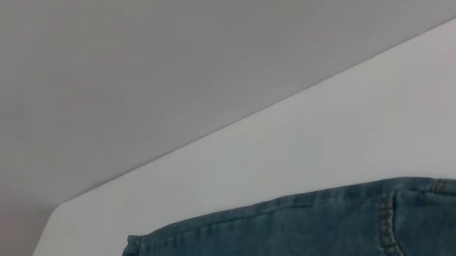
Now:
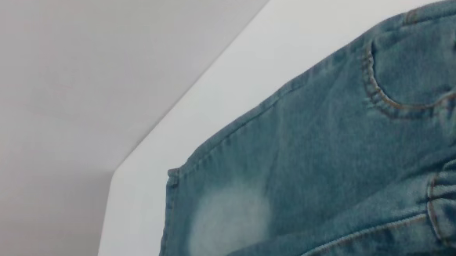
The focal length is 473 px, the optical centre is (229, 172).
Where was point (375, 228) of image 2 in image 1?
out of view
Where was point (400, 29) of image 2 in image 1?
[427, 194]
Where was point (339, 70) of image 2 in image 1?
[353, 208]
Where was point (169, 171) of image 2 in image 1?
[129, 236]
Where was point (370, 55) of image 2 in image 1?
[391, 208]
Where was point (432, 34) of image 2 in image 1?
out of view
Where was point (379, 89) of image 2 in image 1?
[395, 244]
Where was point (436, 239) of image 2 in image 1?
out of view
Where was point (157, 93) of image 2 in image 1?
[134, 151]
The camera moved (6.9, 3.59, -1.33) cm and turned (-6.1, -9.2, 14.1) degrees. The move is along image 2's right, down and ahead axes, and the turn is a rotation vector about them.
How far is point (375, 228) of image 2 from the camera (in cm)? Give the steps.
Same point in image 1: out of view, so can't triangulate
Depth ≈ 26.4 cm
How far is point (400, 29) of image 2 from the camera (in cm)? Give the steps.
Same point in image 1: (427, 194)
Lens distortion: small
Without the rotation = (427, 194) rotated by (6.1, 9.2, -14.1) degrees = (517, 80)
Shift in x = 517 − 400 = 117 px
Pixels from centre = 517 − 229 = 288 px
Depth = (focal length × move right − pixels from centre × move ahead) ÷ shift = (473 × 6.9 − 288 × (-1.33)) ÷ 117 = (3263.7 − (-383.04)) ÷ 117 = 3646.74 ÷ 117 = 31.2 cm
